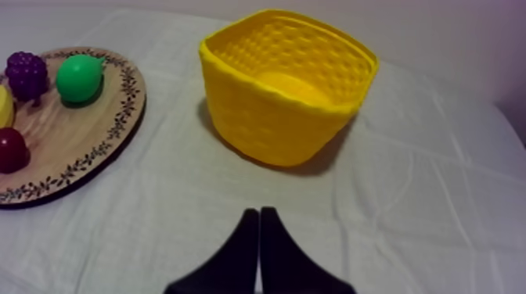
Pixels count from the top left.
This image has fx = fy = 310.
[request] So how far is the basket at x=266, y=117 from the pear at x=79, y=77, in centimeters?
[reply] 24 centimeters
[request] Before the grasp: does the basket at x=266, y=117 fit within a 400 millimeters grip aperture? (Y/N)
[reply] Y
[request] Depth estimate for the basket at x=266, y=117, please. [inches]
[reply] 11 inches
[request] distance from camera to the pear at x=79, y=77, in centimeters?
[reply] 31 centimeters
